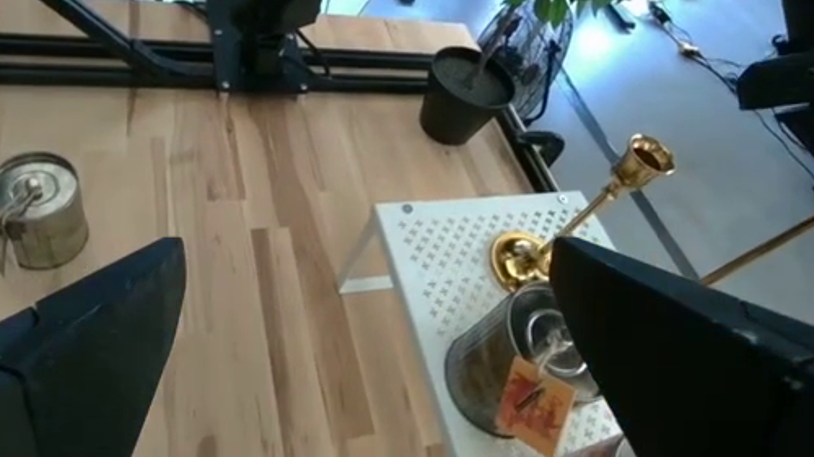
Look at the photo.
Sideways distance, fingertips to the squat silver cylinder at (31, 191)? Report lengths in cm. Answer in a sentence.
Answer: Lining my fingers up with the squat silver cylinder at (31, 191) takes a sideways move of 27.5 centimetres to the left.
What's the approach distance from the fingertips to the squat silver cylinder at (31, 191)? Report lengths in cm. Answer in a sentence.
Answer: Along the tool axis, the squat silver cylinder at (31, 191) sits beyond the tool tip by 33.1 centimetres.
